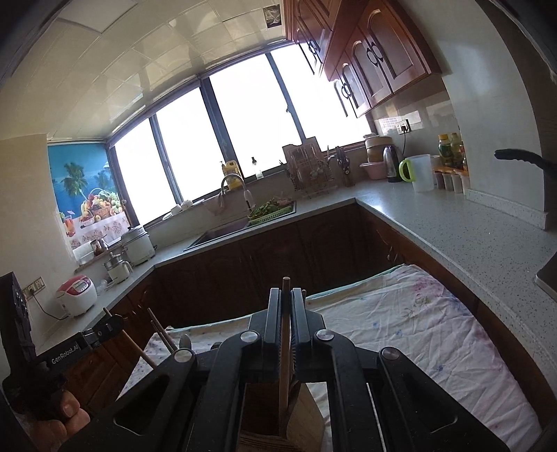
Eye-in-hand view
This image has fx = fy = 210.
Given pixel (397, 300) and pixel (244, 136), return the one closer to the camera. Tell me briefly.

Between pixel (397, 300) and pixel (244, 136), the one more in the foreground is pixel (397, 300).

Find the distance between pixel (290, 134) and the camera. (in inches) Tell me briefly.

Seen from the camera, pixel (290, 134) lies at a depth of 67.6 in.

camera to pixel (100, 203) distance pls
(in inches) Tell me briefly.

The distance between the lens and pixel (100, 203) is 61.7 in.

